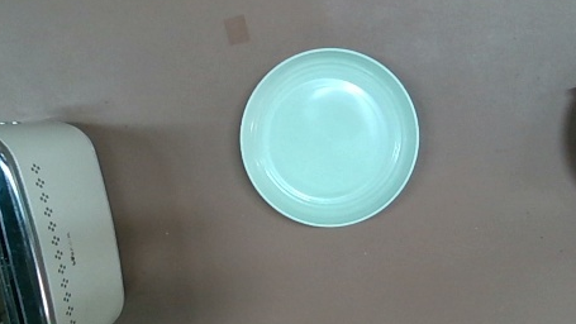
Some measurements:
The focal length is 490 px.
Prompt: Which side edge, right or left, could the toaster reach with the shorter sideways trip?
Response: left

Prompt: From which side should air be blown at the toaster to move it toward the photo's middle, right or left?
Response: left

